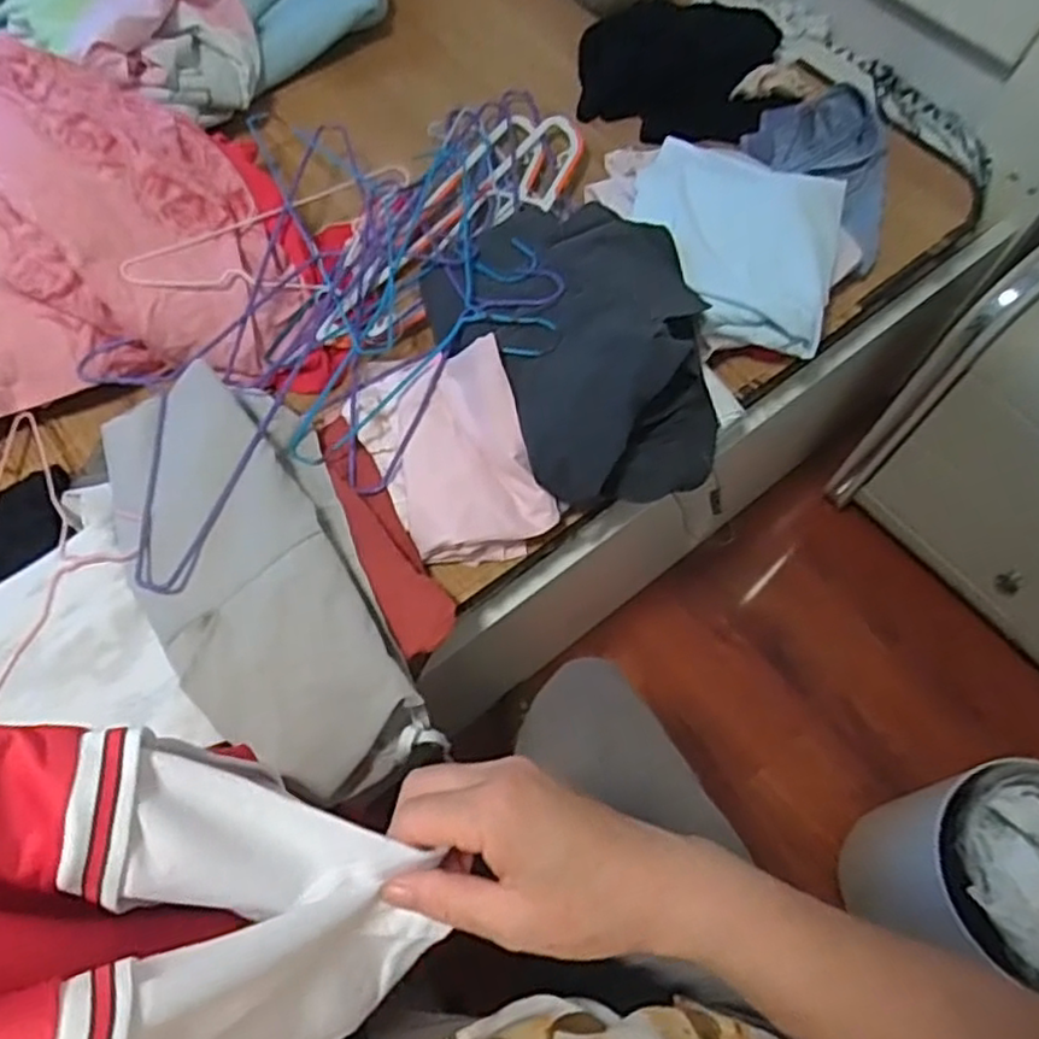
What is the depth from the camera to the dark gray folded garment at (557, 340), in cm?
75.2
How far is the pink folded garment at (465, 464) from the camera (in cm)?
74.8
